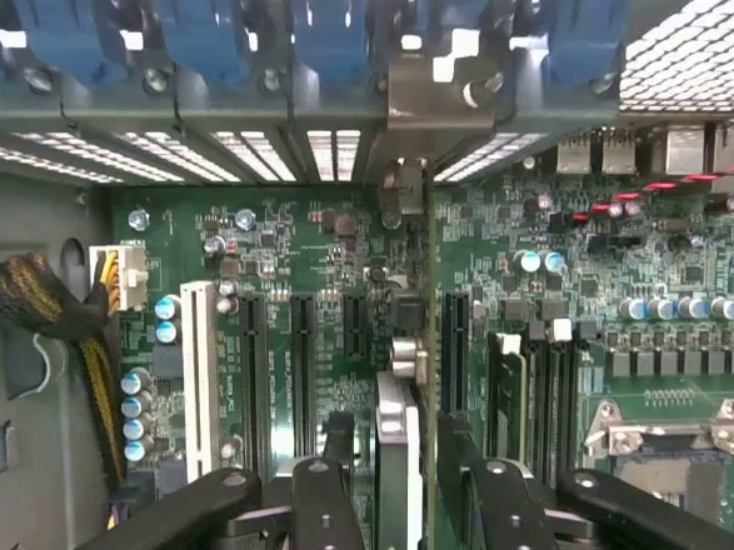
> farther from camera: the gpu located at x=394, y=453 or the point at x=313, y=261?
The point at x=313, y=261 is further away.
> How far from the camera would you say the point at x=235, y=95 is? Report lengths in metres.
Roughly 0.088 meters.
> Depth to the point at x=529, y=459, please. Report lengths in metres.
0.207 meters.
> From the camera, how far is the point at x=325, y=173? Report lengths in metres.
Roughly 0.165 meters.
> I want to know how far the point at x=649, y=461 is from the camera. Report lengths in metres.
About 0.209 meters.
